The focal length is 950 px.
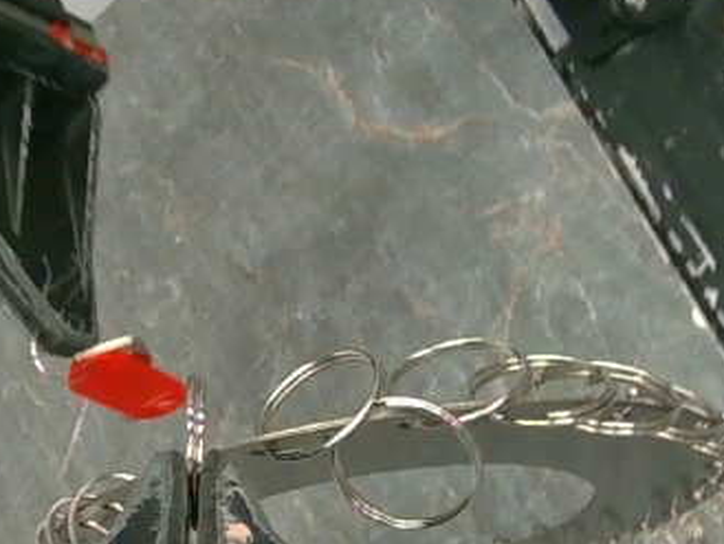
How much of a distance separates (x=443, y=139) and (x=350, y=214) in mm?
69

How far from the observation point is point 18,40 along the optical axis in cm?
26.6

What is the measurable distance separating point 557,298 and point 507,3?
7.61 inches

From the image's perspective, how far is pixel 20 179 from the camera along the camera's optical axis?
0.866 ft

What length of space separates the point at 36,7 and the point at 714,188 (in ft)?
1.08

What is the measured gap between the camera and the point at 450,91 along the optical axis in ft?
1.93

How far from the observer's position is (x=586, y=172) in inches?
20.38

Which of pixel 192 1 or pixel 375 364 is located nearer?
pixel 375 364

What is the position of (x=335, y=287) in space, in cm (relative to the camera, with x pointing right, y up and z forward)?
(-1.8, -1.0, 57.5)

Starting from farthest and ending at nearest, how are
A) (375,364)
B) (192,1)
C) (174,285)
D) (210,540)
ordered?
(192,1) > (174,285) > (375,364) > (210,540)

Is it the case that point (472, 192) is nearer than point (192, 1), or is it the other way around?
point (472, 192)

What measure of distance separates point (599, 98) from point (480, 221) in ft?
0.28

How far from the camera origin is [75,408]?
25.89 inches

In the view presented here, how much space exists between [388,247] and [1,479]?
13.64 inches

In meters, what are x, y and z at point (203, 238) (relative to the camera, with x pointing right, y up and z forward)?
(-0.111, 0.022, 0.652)

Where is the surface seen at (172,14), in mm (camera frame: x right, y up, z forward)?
(-154, 206, 770)

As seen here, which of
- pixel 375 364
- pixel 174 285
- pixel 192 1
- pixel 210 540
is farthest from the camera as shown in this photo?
pixel 192 1

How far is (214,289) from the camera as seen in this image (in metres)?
0.63

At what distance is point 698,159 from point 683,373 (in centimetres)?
10.6

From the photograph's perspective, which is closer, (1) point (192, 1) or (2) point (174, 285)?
(2) point (174, 285)

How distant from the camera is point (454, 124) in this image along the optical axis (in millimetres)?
575

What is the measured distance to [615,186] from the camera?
50.7 cm

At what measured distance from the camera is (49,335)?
0.25 metres
